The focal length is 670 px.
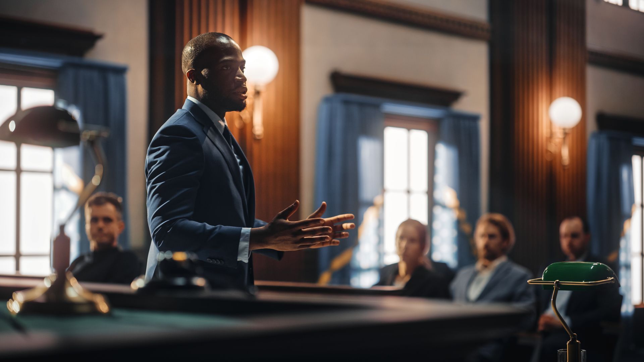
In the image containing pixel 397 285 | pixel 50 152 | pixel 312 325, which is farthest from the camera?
pixel 50 152

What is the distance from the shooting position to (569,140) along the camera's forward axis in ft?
23.0

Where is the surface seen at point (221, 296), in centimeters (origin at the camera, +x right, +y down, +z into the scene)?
(-17, 19, 111)

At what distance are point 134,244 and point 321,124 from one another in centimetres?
189

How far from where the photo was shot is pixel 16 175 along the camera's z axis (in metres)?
4.45

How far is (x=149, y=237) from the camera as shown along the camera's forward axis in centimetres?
473

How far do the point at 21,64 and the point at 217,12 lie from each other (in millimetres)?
1459

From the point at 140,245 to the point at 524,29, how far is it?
4.60 meters

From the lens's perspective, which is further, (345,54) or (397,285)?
(345,54)

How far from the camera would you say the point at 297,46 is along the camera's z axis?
5543 mm

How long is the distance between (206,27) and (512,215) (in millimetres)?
3749

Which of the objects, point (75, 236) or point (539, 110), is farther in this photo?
point (539, 110)

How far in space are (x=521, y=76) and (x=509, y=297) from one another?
3.97 metres

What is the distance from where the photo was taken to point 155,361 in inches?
29.5

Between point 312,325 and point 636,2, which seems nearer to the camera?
point 312,325

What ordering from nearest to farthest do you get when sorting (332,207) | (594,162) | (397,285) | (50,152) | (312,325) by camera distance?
1. (312,325)
2. (397,285)
3. (50,152)
4. (332,207)
5. (594,162)

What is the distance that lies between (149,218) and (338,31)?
4586mm

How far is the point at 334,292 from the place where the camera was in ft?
6.51

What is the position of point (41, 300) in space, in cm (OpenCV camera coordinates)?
(-47, 20, 113)

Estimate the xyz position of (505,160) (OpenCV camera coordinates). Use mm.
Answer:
(1917, -218, 6969)

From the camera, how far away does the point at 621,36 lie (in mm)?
5594

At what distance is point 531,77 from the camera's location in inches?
279

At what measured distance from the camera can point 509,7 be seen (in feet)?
23.0
